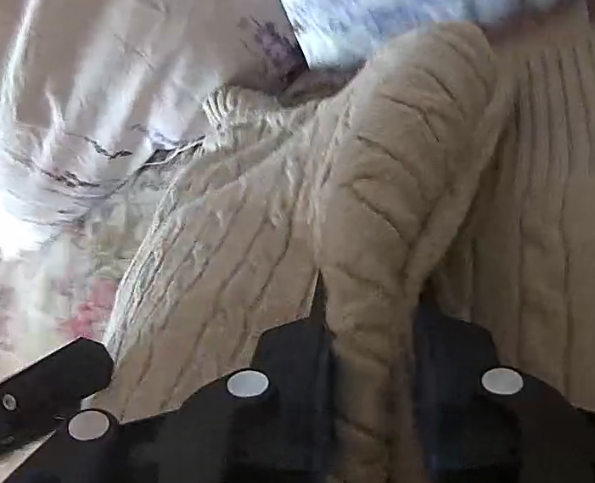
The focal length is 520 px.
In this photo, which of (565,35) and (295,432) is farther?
(565,35)

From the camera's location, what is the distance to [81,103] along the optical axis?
0.980ft

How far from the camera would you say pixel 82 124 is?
12.36 inches

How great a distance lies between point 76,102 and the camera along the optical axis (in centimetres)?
29.8

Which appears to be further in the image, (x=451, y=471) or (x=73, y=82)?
(x=73, y=82)

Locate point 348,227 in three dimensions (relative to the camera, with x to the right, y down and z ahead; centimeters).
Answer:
(1.1, -0.3, 11.2)

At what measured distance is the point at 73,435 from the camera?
0.075 m

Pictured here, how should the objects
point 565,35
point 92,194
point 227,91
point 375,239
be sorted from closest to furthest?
point 375,239, point 565,35, point 227,91, point 92,194

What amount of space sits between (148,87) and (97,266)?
170 millimetres

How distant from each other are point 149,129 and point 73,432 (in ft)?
0.871

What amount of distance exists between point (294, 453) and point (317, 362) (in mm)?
21

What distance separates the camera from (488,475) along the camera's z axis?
6.9 centimetres

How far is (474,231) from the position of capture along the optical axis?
0.478ft

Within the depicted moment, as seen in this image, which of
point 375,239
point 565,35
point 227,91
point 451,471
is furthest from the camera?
point 227,91

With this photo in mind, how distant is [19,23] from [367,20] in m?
0.208

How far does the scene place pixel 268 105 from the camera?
0.257 metres

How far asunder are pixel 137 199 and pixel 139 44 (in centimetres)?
14.4

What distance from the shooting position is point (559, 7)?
0.519ft

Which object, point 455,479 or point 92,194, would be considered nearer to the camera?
point 455,479

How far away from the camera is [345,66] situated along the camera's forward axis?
0.752ft

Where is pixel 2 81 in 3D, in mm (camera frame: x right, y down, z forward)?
(-195, -92, 288)

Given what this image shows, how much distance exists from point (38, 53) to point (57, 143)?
7.3 cm

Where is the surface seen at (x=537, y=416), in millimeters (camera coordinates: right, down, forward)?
(35, 28, 70)
